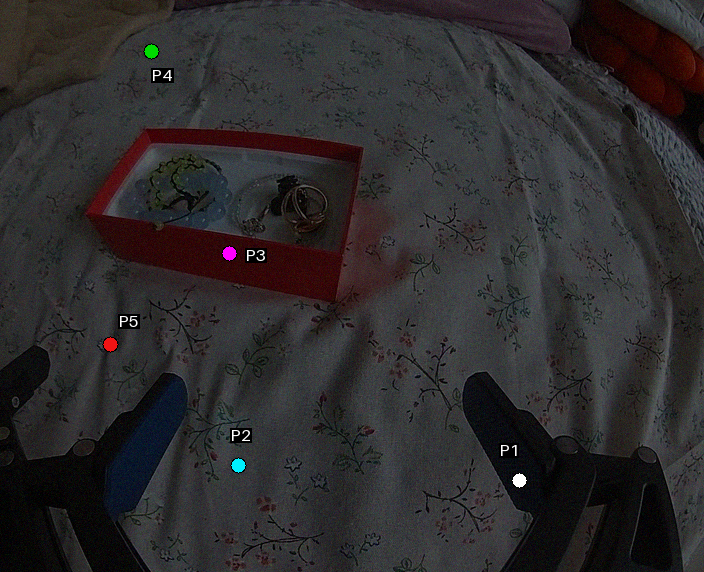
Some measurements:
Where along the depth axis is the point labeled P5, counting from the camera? Somewhere near 7.3 in.
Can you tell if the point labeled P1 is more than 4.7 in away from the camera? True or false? False.
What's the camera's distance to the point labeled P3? About 7.4 in from the camera.
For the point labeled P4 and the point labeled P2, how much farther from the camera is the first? Looks like 6.1 in.
